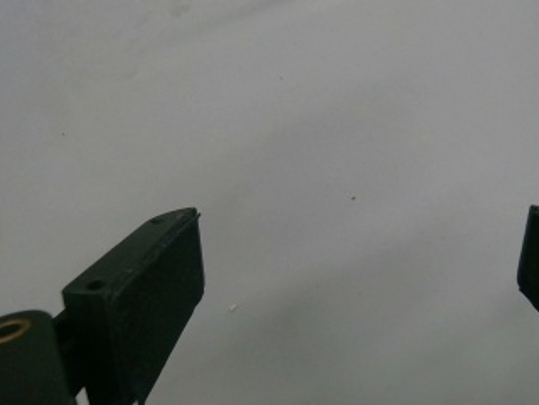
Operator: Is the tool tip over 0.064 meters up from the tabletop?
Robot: No
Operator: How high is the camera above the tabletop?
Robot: 0.132 meters
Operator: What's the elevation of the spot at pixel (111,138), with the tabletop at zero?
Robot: 0.000 meters
